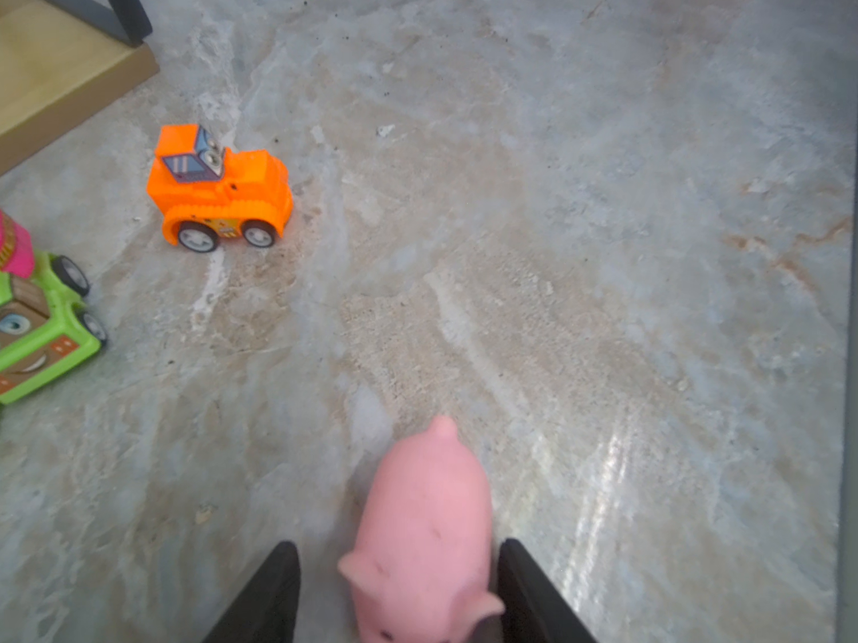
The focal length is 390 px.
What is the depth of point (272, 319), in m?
0.132
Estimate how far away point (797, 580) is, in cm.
9.9
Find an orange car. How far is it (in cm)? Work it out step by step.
Location: (218, 195)
Edges: (199, 252), (232, 152)
Size in pixels = √((232 - 199)² + (252 - 152)²) = 105 px
Real size ≈ 3.6 cm
Distance from the camera = focal length · real size / size in pixels = 390 · 3.6 / 105 = 13.4 cm
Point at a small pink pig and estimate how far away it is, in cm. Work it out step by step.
Location: (416, 567)
Edges: (344, 556), (491, 538)
Size in pixels = √((491 - 344)² + (556 - 538)²) = 148 px
Real size ≈ 3.2 cm
Distance from the camera = focal length · real size / size in pixels = 390 · 3.2 / 148 = 8.4 cm
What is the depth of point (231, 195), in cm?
13.0
